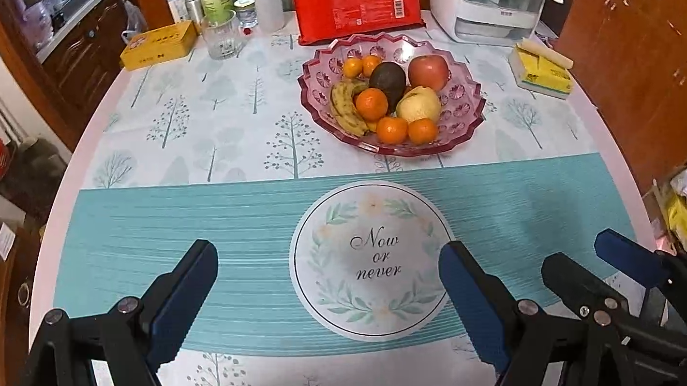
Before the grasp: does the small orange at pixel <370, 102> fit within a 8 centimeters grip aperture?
Yes
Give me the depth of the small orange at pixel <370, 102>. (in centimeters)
About 39 centimeters
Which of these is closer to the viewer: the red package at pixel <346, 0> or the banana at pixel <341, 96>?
The banana
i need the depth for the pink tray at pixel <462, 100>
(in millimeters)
About 422 millimeters
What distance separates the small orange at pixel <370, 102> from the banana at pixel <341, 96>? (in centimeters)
About 5 centimeters
